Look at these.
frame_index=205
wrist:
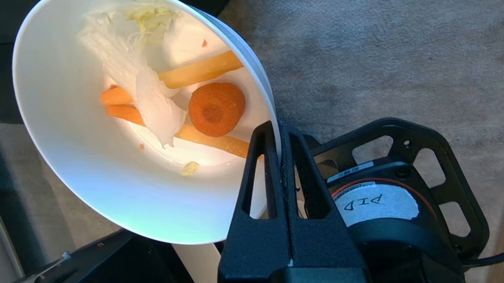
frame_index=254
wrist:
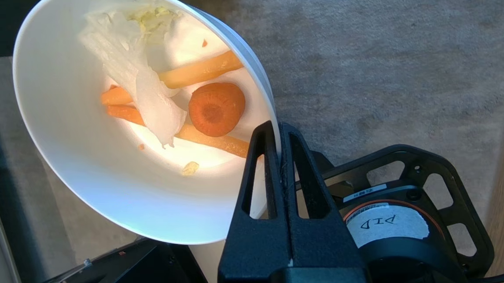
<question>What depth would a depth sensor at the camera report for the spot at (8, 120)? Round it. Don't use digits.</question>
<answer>One hundred seven centimetres</answer>
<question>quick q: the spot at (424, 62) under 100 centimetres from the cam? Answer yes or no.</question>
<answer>Yes</answer>
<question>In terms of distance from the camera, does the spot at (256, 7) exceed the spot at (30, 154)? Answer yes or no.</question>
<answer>No</answer>
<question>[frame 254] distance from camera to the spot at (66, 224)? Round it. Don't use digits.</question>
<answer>One hundred nineteen centimetres</answer>
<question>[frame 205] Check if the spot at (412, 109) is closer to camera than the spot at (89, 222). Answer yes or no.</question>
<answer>Yes</answer>
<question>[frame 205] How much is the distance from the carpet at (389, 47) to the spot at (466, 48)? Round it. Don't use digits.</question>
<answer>Sixteen centimetres</answer>
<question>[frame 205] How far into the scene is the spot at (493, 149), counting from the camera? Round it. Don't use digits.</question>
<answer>Seventy-one centimetres</answer>
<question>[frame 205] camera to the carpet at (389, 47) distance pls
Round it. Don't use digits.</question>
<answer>Sixty-six centimetres</answer>
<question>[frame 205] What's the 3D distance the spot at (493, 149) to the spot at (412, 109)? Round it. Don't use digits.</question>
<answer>Twenty-three centimetres</answer>
